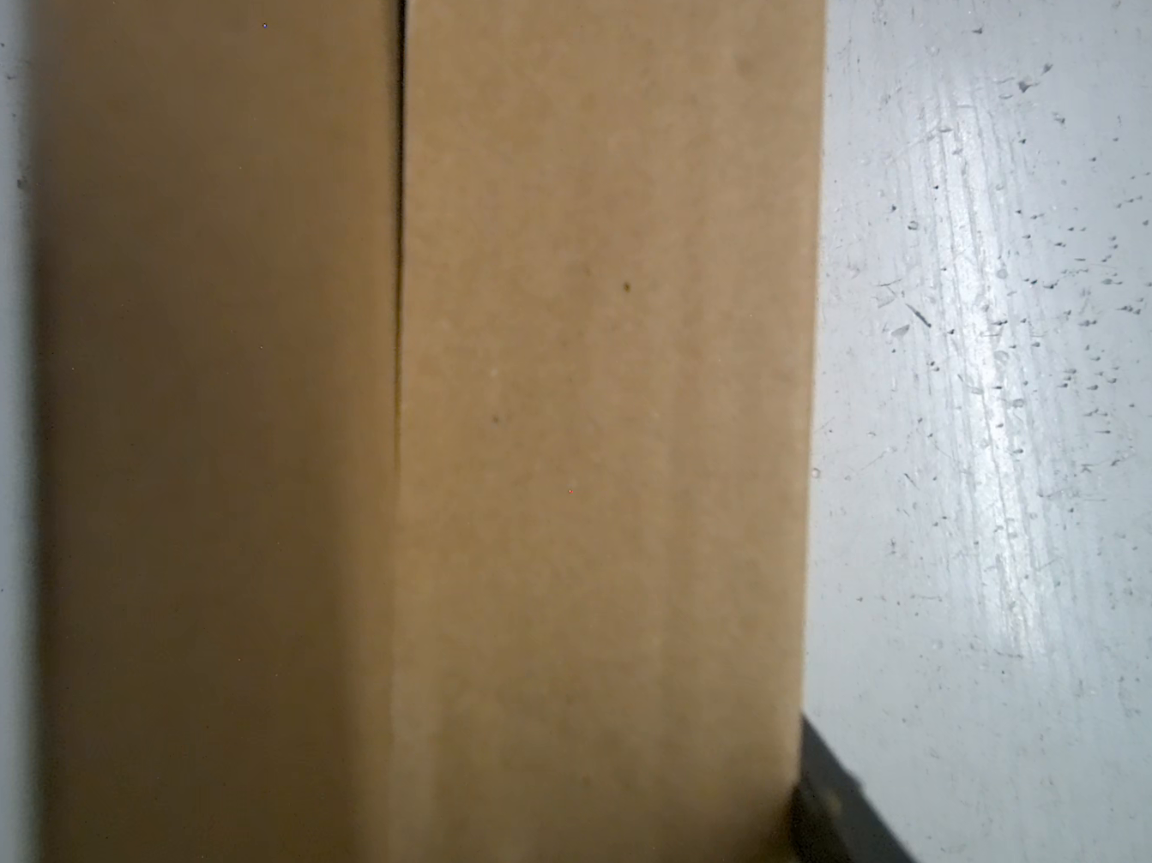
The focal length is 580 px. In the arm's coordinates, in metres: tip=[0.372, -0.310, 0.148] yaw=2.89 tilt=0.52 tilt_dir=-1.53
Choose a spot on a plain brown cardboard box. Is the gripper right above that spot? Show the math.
Plain brown cardboard box: pixel (462, 665)
Spot straight below the gripper: (571, 689)
Gap right in the picture ≈ -0.007 m
Gap up in the picture ≈ 0.017 m
Picture right, in the arm's axes = (cos(yaw), sin(yaw)) = (cos(2.89), sin(2.89)) = (-0.969, 0.249)
Picture up, in the arm's axes = (-sin(yaw), cos(yaw)) = (-0.249, -0.969)
Move = gap right × picture right + gap up × picture up = -0.007 × (-0.969, 0.249) + 0.017 × (-0.249, -0.969) = (0.003, -0.018) m
Target = tip + move = (0.372, -0.310) + (0.003, -0.018) = (0.375, -0.328) m
Length of the move = √(0.003² + (-0.018)²) = 0.018 m
Lined up (within 0.02 m)? 0.018 < 0.02, so yes
